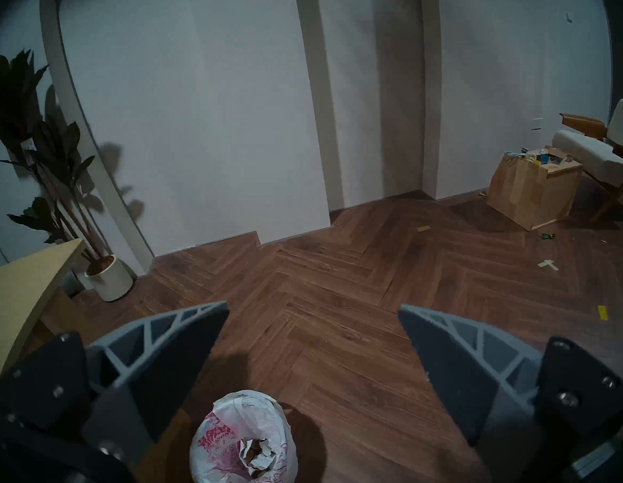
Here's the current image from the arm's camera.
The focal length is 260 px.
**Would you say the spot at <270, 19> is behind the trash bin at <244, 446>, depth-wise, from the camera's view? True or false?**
True

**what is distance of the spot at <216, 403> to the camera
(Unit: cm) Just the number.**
68.5

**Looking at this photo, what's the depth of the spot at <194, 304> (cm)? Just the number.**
136.1

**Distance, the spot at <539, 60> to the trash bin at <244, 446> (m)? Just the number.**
2.708

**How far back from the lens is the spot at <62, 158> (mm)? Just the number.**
1119

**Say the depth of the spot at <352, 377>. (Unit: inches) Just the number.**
36.4

